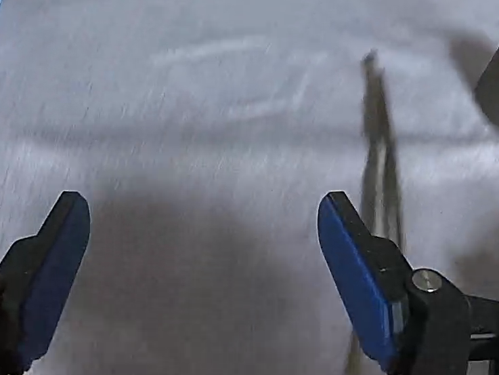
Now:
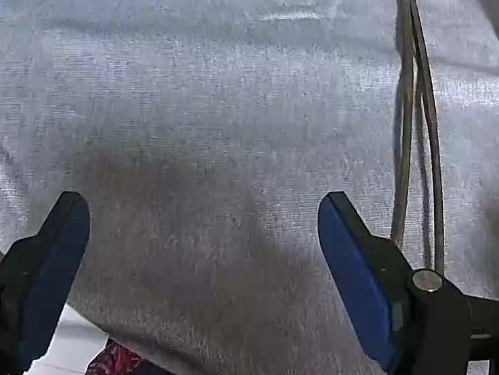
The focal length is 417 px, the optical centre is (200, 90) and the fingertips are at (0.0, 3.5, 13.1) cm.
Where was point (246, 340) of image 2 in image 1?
out of view
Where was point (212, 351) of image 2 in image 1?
out of view
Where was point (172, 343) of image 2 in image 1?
out of view
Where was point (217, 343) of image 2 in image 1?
out of view
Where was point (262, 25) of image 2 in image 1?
[226, 123]
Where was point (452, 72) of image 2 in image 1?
[423, 148]
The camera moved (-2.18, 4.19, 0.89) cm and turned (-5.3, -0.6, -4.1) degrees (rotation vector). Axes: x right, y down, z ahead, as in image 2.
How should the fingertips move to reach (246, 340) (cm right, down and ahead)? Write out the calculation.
In image 1: out of view, so can't triangulate
Depth: about 15.5 cm
Right of the camera: about 2.0 cm
Down from the camera: about 10.7 cm
Offset = (right, down, depth) - fingertips = (2.0, 10.7, 15.5) - (0.0, 3.5, 13.1) = (2.0, 7.2, 2.4) cm
Between the fingers? no
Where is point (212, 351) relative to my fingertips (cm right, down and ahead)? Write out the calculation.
In image 1: out of view, so can't triangulate
Depth: about 15.3 cm
Right of the camera: about 0.5 cm
Down from the camera: about 11.1 cm
Offset = (right, down, depth) - fingertips = (0.5, 11.1, 15.3) - (0.0, 3.5, 13.1) = (0.5, 7.6, 2.2) cm
Between the fingers? no
